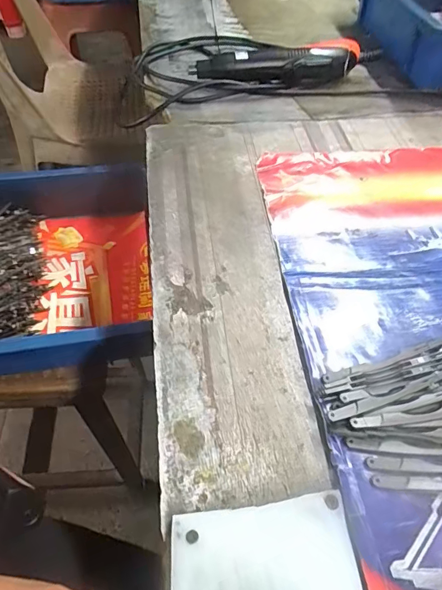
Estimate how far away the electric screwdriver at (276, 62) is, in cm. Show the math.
Opposite edges: (196, 74), (380, 56)
True size parallel to the image plane: about 22.6 cm
Apparent size = sqrt((380 - 196)^2 + (74 - 56)^2) = 185 px
Focal length: about 420 px
Distance = focal length * true size / apparent size = 420 * 22.6 / 185 = 51.3 cm
